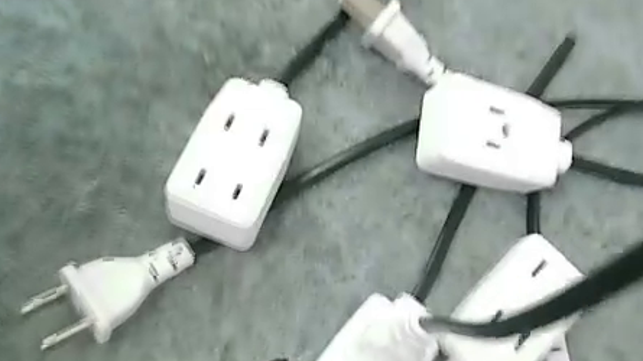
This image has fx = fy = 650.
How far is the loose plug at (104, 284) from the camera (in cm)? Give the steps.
Physical size: about 2.0 cm
Edges: (86, 263), (131, 314)
Size in the image = sqrt((131 - 86)^2 + (314 - 263)^2) = 68 px
Distance = focal length * physical size / size in the image = 650 * 2.0 / 68 = 19.1 cm
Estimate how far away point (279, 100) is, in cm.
21.5
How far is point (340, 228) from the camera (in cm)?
23.1
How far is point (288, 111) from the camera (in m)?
0.214
